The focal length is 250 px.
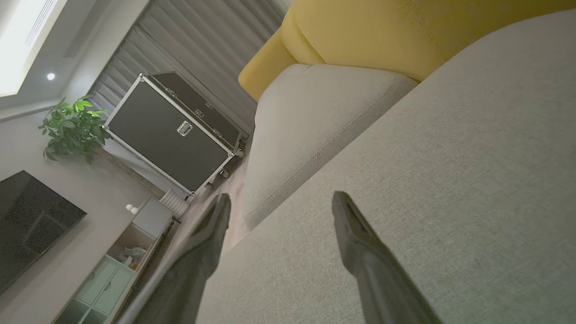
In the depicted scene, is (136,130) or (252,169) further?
(136,130)

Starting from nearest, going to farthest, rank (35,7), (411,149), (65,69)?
(411,149)
(35,7)
(65,69)

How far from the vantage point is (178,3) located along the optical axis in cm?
313.9

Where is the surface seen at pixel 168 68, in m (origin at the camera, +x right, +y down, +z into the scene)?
(-1.600, -1.244, 3.379)

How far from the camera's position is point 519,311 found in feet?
0.439

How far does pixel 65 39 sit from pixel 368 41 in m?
3.725

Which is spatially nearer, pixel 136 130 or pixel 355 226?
pixel 355 226

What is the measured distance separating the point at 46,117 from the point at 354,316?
3835 mm

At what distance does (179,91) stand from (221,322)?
2.861 metres

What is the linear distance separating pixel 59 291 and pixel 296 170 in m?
2.489

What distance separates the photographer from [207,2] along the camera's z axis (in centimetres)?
315.8

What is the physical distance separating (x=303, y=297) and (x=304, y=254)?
0.173 ft

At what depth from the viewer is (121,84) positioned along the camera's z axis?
11.123 ft

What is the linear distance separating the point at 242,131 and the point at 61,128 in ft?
6.888

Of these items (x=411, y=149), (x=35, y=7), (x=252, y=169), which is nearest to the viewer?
(x=411, y=149)

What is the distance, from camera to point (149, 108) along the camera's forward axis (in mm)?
2458

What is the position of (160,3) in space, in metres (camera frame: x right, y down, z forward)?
(-1.566, -1.943, 3.125)

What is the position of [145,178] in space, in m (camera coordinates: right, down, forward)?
(-1.898, 0.224, 3.269)

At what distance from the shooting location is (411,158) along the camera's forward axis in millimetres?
283

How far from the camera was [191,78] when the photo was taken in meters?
3.437

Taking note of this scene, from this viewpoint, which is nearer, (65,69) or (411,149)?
(411,149)

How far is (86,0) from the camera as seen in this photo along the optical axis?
2.785 meters

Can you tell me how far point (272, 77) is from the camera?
269.4 centimetres
